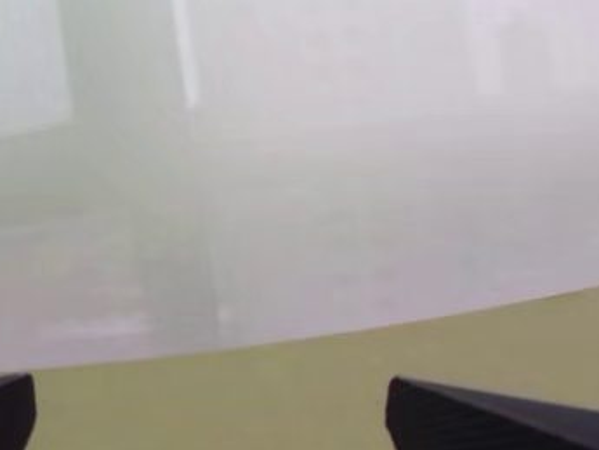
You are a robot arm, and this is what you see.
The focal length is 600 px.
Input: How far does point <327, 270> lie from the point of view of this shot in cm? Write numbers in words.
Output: Sixty-nine centimetres.
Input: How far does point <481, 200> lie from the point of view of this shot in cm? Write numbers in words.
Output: Seventy centimetres.
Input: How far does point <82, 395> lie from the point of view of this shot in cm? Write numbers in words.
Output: Forty centimetres.
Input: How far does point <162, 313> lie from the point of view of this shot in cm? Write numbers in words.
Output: Sixty-eight centimetres.
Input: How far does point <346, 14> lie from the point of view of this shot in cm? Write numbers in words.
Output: Sixty-four centimetres.
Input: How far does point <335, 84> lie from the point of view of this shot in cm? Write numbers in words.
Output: Sixty-five centimetres.
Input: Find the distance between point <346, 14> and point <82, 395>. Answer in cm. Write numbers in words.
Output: Forty-eight centimetres.
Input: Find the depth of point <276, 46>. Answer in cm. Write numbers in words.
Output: Sixty-four centimetres.
